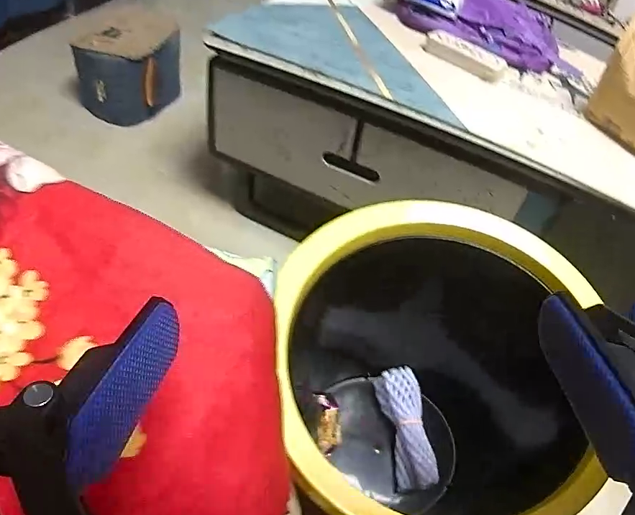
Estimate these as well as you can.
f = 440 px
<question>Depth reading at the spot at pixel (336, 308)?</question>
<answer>37.6 cm</answer>
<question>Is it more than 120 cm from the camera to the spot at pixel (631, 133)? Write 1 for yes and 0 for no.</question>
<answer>0</answer>
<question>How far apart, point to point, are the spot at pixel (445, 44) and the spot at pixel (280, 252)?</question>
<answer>54.7 cm</answer>
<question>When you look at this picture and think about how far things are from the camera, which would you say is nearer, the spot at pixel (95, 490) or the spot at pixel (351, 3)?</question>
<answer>The spot at pixel (95, 490)</answer>
